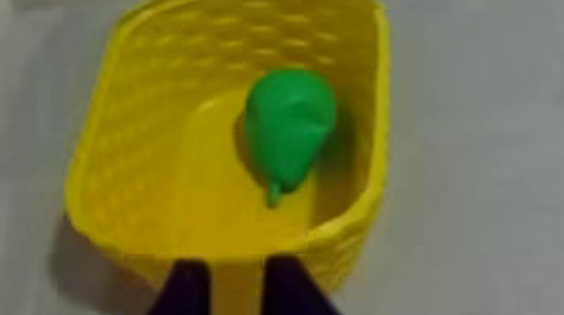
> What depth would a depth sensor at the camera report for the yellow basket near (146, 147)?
Around 54.7 cm
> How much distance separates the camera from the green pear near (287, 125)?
Around 53.5 cm
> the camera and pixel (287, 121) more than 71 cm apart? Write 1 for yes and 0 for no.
0
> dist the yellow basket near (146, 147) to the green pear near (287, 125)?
Around 10.7 cm
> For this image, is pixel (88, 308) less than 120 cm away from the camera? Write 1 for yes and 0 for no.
1
